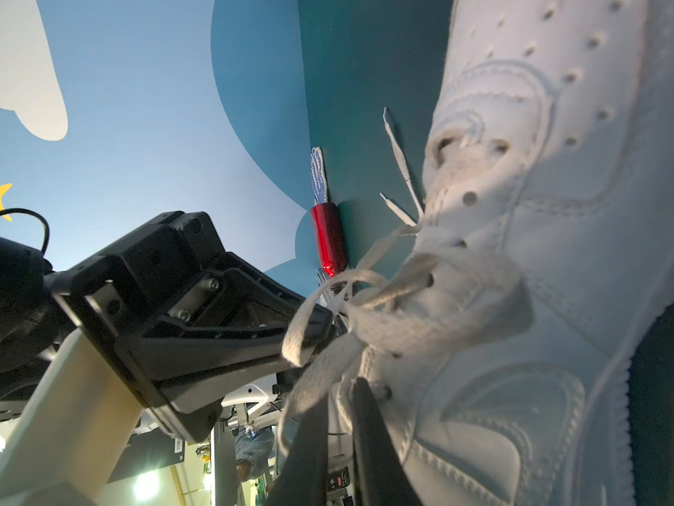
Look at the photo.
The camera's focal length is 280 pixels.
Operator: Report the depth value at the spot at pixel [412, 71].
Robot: 0.213 m
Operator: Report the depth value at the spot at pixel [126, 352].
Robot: 0.119 m
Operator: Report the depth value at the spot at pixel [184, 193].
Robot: 0.681 m
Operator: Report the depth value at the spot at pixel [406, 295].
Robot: 0.092 m
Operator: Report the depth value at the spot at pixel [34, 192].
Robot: 0.605 m
